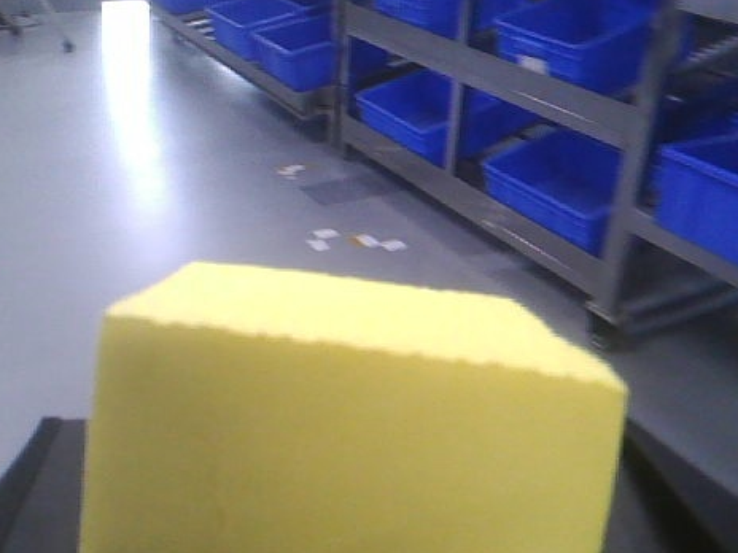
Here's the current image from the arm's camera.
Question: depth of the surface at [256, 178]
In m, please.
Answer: ~2.707 m.

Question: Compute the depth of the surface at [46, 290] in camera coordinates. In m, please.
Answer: ~2.026 m.

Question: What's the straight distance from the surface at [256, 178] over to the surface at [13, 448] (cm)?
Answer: ~138.6 cm.

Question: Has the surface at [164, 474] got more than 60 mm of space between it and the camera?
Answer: Yep.

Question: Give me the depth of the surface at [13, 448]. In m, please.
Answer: ~1.542 m.

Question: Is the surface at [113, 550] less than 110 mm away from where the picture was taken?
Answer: Yep.

